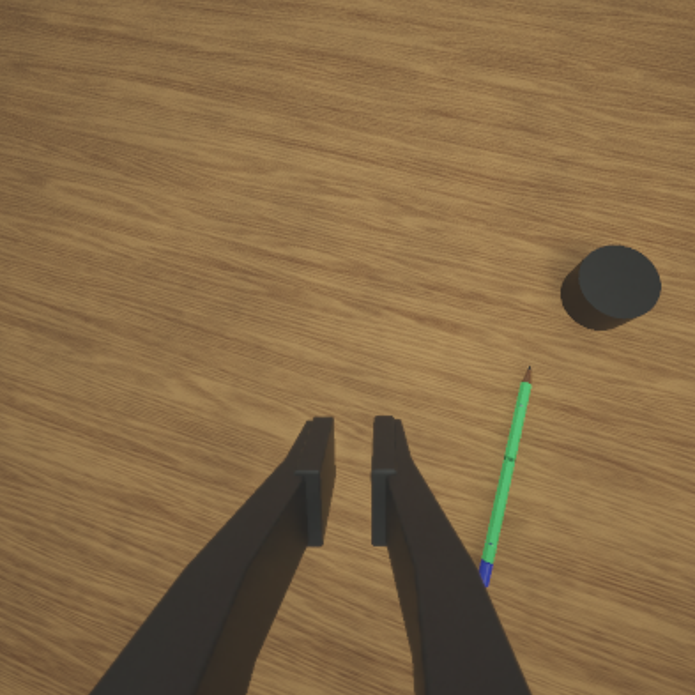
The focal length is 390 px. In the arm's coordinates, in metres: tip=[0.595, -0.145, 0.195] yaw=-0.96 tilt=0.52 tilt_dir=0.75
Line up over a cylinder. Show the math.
Cylinder: pixel (610, 287)
Where the gripper would land: (387, 434)
Gap right in the image ≈ 0.152 m
Gap up in the image ≈ 0.094 m
Image right, in the arm's axes = (cos(yaw), sin(yaw)) = (cos(-0.96), sin(-0.96)) = (0.574, -0.819)
Image up, in the arm's axes = (-sin(yaw), cos(yaw)) = (0.819, 0.574)
Move = gap right * image right + gap up * image up = 0.152 * (0.574, -0.819) + 0.094 * (0.819, 0.574) = (0.164, -0.071) m
New position = tip + move = (0.595, -0.145) + (0.164, -0.071) = (0.759, -0.216) m
Distance to move = sqrt(0.164^2 + (-0.071)^2) = 0.179 m
Lined up to begin with (within 0.02 m)? 0.179 >= 0.02, so no
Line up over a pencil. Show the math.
Pencil: pixel (504, 480)
Where the gripper would land: (387, 434)
Gap right in the image ≈ 0.078 m
Gap up in the image ≈ -0.029 m
Image right, in the arm's axes = (cos(yaw), sin(yaw)) = (cos(-0.96), sin(-0.96)) = (0.574, -0.819)
Image up, in the arm's axes = (-sin(yaw), cos(yaw)) = (0.819, 0.574)
Move = gap right * image right + gap up * image up = 0.078 * (0.574, -0.819) + (-0.029) * (0.819, 0.574) = (0.021, -0.081) m
New position = tip + move = (0.595, -0.145) + (0.021, -0.081) = (0.616, -0.226) m
Distance to move = sqrt(0.021^2 + (-0.081)^2) = 0.084 m
Lined up to begin with (within 0.02 m)? 0.084 >= 0.02, so no
